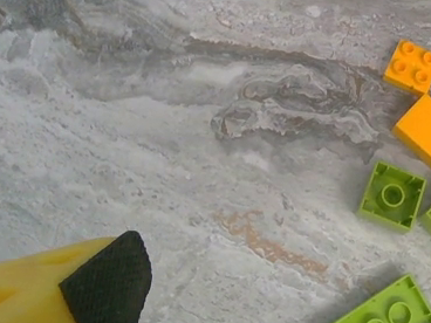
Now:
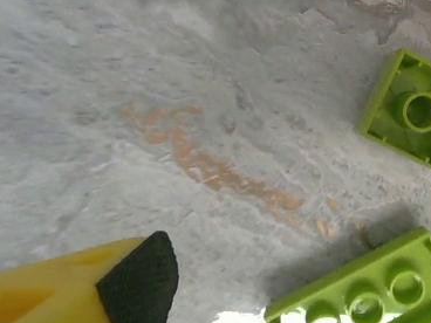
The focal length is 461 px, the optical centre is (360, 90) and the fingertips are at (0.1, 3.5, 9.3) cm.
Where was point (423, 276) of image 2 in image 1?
[409, 304]
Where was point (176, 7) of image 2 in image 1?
[246, 153]
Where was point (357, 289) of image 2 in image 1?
[368, 318]
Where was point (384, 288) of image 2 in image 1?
[385, 316]
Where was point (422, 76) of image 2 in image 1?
[390, 177]
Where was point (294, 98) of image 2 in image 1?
[317, 201]
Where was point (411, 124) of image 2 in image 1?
[387, 202]
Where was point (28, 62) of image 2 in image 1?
[163, 191]
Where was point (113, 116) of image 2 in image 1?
[210, 219]
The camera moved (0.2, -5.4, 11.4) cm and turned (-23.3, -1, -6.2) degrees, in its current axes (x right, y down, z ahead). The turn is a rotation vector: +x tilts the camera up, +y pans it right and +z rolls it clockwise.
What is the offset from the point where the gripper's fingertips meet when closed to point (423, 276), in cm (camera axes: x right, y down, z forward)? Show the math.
Same point in image 1: (409, 304)
Lens distortion: small
With the camera's turn undone = (409, 304) rotated by (23.3, 1, 6.2) degrees = (401, 107)
Parallax in y = 107 - 276 = -169 px
Pixels from centre = 107 - 90 = 17 px
Depth = (focal length * move down - pixels from centre * move ahead) / parallax = (461 * (-5.4) - 17 * 11.4) / (-169) = (-2489.4 - 193.8) / (-169) = -2683.2 / (-169) = 15.9 cm
Right of the camera = (x - centre x) * depth / focal length = (423 - 360) * 15.9 / 461 = 2.2 cm
Down from the camera = (y - centre y) * depth / focal length = (276 - 90) * 15.9 / 461 = 6.4 cm
From the fingertips = (right, down, depth) - fingertips = (2.2, 6.4, 15.9) - (0.1, 3.5, 9.3) = (2.1, 2.9, 6.6) cm
Between the fingers? no
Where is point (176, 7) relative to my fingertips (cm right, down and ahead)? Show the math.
Same point in image 1: (246, 153)
Lens distortion: small
With the camera's turn undone = (246, 153) rotated by (23.3, 1, 6.2) degrees = (255, -50)
Parallax in x = 255 - 176 = 79 px
Pixels from centre = 255 - 360 = -105 px
Depth = (focal length * move right - pixels from centre * move ahead) / parallax = (461 * 0.2 - (-105) * 11.4) / 79 = (92.2 - (-1197)) / 79 = 1289.2 / 79 = 16.3 cm
Right of the camera = (x - centre x) * depth / focal length = (176 - 360) * 16.3 / 461 = -6.5 cm
Down from the camera = (y - centre y) * depth / focal length = (7 - 90) * 16.3 / 461 = -2.9 cm
From the fingertips = (right, down, depth) - fingertips = (-6.5, -2.9, 16.3) - (0.1, 3.5, 9.3) = (-6.6, -6.4, 7.0) cm
Between the fingers? no
